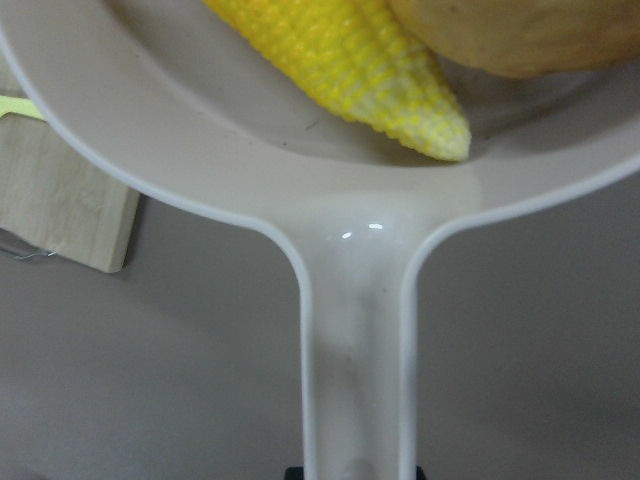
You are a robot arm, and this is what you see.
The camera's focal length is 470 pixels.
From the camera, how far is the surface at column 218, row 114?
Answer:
15.4 centimetres
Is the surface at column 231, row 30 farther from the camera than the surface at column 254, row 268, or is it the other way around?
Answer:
the surface at column 254, row 268
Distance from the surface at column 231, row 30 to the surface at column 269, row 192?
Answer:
6.4 centimetres
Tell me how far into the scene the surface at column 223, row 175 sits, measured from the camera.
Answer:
13.0 centimetres
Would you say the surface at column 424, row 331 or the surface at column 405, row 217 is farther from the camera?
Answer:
the surface at column 424, row 331
